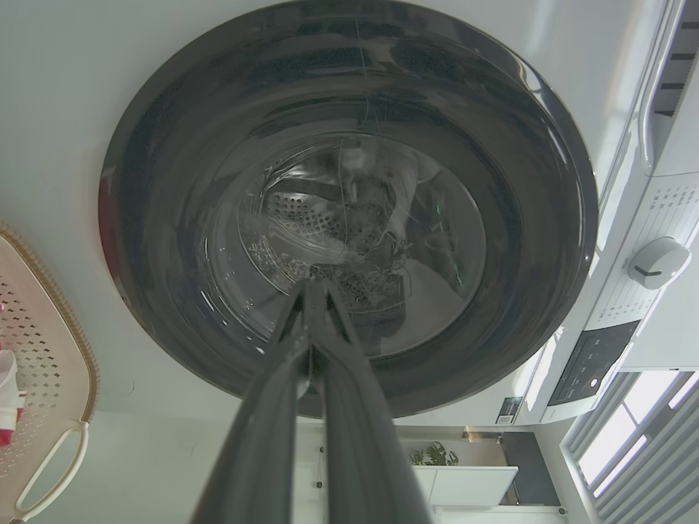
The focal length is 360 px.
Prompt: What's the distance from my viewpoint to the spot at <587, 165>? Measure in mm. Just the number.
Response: 292

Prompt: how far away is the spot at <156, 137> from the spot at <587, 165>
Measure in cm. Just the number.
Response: 35.6

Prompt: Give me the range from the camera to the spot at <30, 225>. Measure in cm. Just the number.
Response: 36.0

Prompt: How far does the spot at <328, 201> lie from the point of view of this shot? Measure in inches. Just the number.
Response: 15.3

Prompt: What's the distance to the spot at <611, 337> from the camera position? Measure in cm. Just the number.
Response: 48.7

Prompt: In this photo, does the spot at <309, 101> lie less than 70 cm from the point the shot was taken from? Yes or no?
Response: yes

